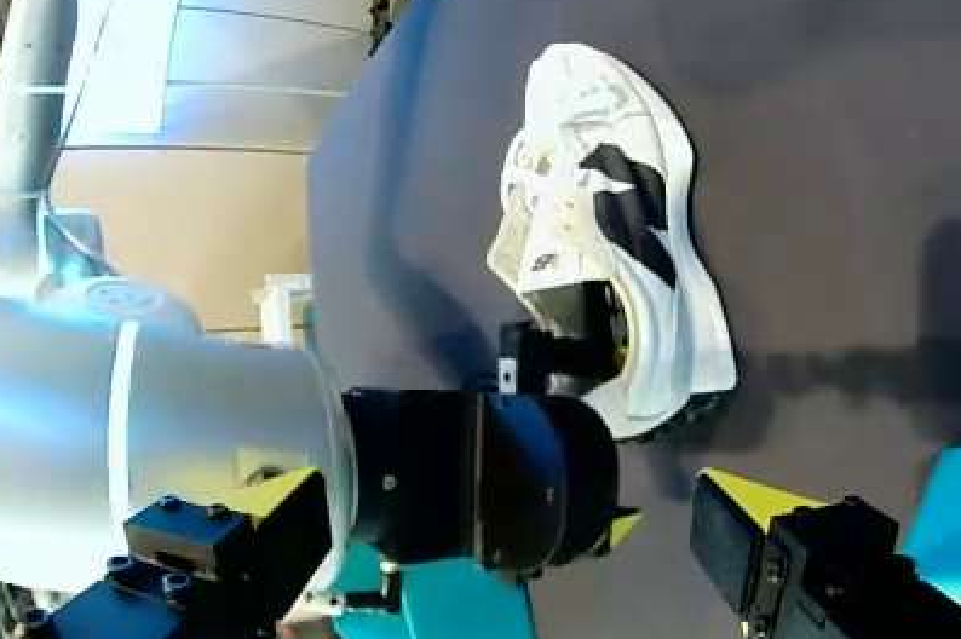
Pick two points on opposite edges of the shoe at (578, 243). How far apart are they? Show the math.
Physical span ≈ 13.1 cm
Opposite edges: (490, 262), (687, 222)
Span in the image = √((687 - 490)² + (262 - 222)²) = 201 px
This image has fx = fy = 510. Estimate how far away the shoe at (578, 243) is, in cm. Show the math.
Distance from the camera = focal length · physical span / span in the image = 510 · 13.1 / 201 = 33.2 cm
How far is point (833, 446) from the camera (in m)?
0.248
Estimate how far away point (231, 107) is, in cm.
201.7
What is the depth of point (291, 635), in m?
3.098
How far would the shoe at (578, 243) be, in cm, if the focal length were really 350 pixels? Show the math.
Distance from the camera = focal length · physical span / span in the image = 350 · 13.1 / 201 = 22.8 cm
